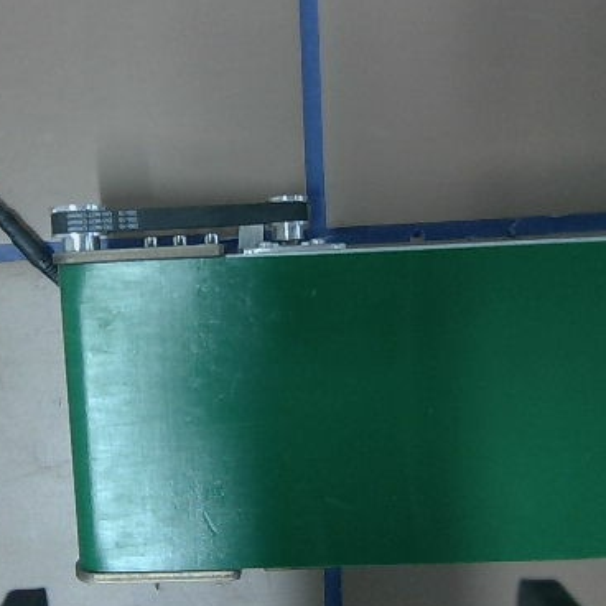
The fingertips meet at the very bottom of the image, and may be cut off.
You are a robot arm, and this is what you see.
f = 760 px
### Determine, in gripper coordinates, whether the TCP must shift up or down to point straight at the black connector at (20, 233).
You'd move up.

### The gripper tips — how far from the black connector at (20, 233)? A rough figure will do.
Close to 0.31 metres.

